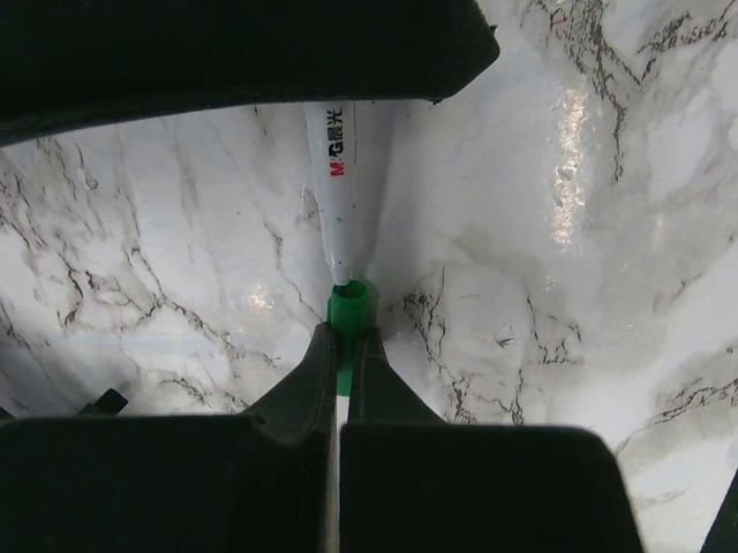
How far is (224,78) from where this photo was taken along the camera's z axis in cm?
6.8

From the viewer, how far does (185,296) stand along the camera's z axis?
155 millimetres

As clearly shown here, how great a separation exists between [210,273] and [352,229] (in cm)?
6.0

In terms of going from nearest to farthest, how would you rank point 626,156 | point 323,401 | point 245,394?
point 323,401 → point 626,156 → point 245,394

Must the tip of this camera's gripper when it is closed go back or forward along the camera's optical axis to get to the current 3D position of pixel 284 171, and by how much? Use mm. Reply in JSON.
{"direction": "back", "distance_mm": 20}

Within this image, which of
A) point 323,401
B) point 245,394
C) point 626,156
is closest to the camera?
point 323,401

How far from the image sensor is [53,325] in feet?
0.556

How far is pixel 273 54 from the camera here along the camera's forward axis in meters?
0.069

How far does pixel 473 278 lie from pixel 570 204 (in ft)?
0.112

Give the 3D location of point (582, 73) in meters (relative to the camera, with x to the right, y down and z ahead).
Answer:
(0.051, -0.051, 0.108)

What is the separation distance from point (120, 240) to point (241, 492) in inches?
5.29

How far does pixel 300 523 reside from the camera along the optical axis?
0.201ft

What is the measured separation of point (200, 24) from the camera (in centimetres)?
6.4

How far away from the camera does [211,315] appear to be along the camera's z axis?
0.516 ft

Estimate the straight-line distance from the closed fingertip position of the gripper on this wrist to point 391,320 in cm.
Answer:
1.4

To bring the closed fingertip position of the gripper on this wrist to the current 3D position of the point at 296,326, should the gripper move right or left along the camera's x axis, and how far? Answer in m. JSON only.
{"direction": "left", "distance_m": 0.019}

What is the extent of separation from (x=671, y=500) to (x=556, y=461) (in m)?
0.187

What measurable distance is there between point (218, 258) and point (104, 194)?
1.57 inches

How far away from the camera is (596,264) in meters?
0.131

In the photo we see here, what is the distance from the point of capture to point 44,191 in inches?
5.61

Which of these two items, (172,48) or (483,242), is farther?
(483,242)

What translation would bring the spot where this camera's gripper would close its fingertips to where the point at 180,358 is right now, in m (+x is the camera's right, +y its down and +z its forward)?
(-0.066, 0.010, 0.020)

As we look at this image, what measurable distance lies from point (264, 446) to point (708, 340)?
0.150 meters

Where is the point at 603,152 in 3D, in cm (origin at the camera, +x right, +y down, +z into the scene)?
(6.0, -3.4, 11.6)

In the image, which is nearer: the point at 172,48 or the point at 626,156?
the point at 172,48

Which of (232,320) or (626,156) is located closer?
(626,156)

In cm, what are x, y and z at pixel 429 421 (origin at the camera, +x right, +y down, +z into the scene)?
(1.0, 2.4, 7.8)
